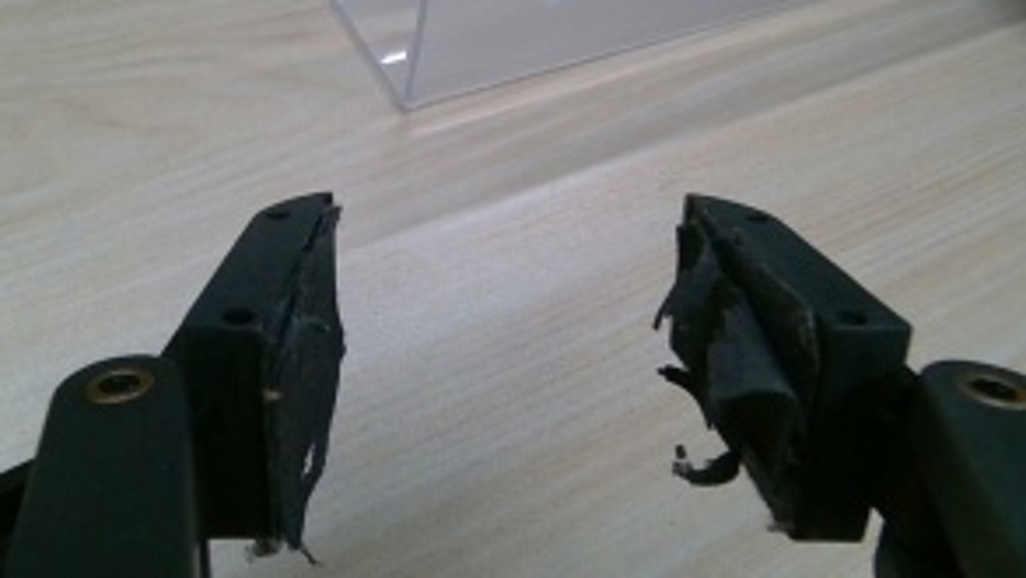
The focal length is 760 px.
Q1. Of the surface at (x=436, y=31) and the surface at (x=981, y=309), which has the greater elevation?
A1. surface at (x=436, y=31)

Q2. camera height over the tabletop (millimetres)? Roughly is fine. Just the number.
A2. 139

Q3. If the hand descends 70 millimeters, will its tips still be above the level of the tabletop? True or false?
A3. false

